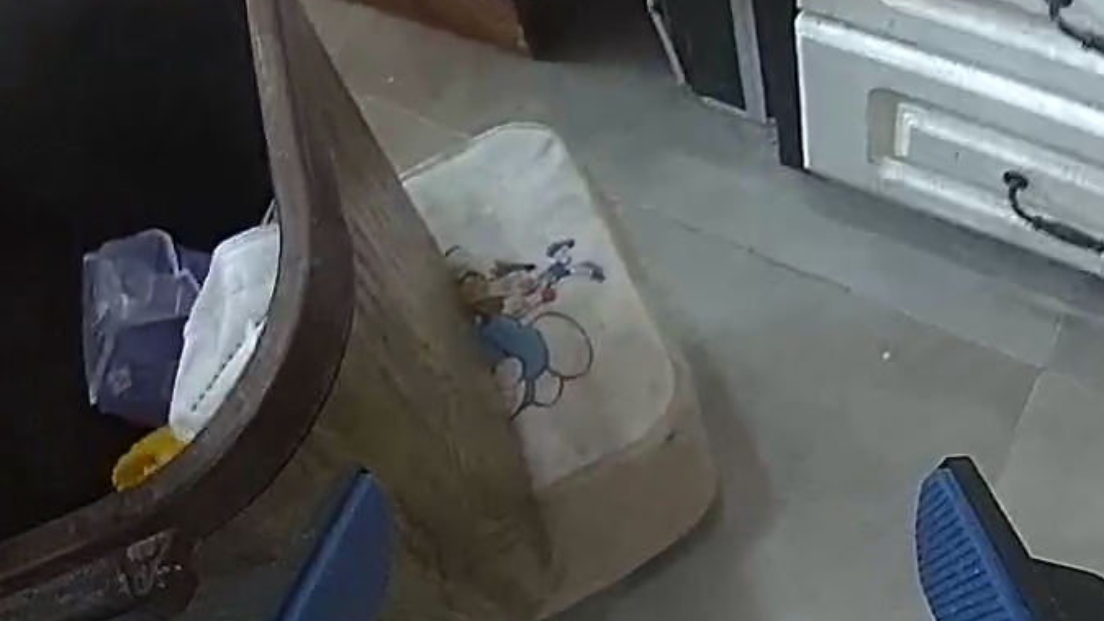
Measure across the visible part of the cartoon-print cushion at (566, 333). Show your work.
Actual size ~ 30.4 cm
Edges: (498, 126), (644, 565)
Size in the image = sqrt((644 - 498)**2 + (565 - 126)**2) = 463 px
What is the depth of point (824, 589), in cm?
68.7
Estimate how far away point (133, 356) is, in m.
0.443
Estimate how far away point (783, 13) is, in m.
0.700
